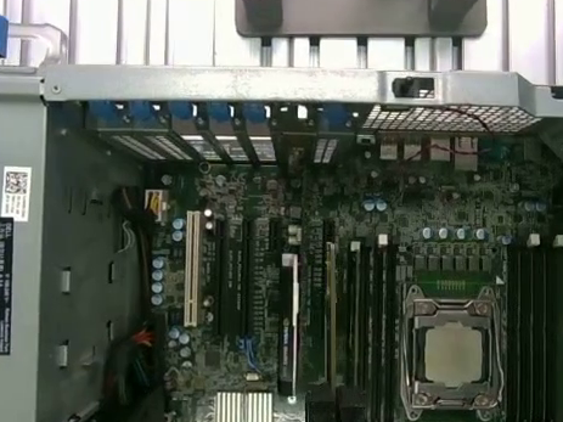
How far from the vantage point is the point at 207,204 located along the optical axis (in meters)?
0.38

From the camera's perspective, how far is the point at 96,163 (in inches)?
11.40

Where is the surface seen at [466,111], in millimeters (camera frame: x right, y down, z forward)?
(97, -52, 248)

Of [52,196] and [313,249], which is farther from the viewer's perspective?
[313,249]

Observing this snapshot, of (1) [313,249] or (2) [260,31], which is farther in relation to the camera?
(2) [260,31]

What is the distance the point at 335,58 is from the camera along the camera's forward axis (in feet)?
1.31

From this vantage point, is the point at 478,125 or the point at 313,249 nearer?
the point at 478,125

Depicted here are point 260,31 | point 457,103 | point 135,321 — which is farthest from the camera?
point 260,31

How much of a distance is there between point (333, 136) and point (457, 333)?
189 mm

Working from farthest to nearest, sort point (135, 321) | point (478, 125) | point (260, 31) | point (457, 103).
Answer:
1. point (260, 31)
2. point (135, 321)
3. point (478, 125)
4. point (457, 103)

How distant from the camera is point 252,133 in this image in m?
0.28

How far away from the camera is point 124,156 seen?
33.2 centimetres

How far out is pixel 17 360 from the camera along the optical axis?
0.744 ft

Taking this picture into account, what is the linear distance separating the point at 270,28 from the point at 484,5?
0.586 ft

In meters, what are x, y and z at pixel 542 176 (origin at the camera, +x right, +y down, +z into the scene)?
(0.206, -0.027, 0.370)

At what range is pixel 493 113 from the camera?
0.832 ft

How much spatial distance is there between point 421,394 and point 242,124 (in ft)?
0.80

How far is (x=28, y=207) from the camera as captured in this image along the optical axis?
230 mm

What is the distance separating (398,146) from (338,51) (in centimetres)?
10.0

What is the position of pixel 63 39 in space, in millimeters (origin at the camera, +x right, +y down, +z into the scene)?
(-119, -93, 269)

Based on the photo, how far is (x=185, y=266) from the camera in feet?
1.22

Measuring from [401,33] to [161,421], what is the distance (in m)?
0.35

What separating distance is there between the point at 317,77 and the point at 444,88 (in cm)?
6.0
